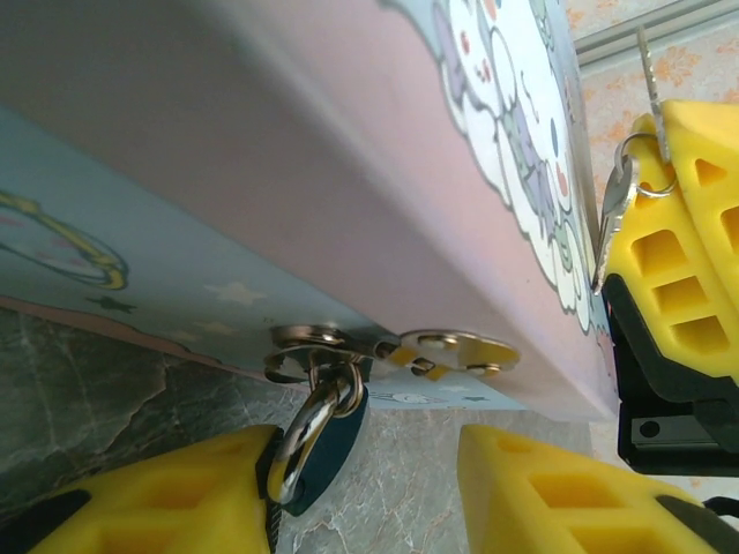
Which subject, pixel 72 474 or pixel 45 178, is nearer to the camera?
pixel 45 178

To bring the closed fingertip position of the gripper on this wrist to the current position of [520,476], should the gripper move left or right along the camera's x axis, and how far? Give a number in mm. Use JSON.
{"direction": "right", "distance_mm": 23}

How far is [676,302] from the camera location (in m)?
0.110

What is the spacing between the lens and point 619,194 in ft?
0.343

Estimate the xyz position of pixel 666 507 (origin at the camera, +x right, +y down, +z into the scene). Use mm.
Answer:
(41, 31, 60)

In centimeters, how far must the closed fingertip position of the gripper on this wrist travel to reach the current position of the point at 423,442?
9.6

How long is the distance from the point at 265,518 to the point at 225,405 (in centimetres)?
3.1

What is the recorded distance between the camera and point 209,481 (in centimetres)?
7.0

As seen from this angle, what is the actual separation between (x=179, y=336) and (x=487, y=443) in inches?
2.28

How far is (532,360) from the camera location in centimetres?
6.8

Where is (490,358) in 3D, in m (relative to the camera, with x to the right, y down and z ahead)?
(0.018, 0.012, 0.066)

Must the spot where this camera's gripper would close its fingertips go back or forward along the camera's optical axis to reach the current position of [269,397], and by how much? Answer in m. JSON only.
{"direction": "forward", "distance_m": 0.022}

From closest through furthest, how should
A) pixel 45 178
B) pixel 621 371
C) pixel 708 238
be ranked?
pixel 45 178
pixel 708 238
pixel 621 371

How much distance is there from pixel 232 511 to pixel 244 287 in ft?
0.104

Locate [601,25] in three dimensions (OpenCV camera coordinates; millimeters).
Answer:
(323, -344, 612)

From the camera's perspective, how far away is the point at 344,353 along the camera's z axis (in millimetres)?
72

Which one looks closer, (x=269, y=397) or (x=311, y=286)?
(x=311, y=286)

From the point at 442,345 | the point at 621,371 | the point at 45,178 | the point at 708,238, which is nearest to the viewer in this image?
the point at 45,178

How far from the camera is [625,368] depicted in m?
0.157

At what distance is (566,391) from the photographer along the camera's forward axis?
0.082 m

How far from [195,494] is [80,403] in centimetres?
2.7

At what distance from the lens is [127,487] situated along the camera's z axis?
0.215 feet

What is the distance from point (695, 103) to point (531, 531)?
0.327ft

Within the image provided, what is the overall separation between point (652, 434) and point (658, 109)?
0.104 m

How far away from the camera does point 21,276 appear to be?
0.061 metres

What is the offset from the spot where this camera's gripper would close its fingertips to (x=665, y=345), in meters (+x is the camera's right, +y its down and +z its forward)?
(0.075, -0.018, 0.021)

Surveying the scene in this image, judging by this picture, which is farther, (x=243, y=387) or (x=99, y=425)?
(x=243, y=387)
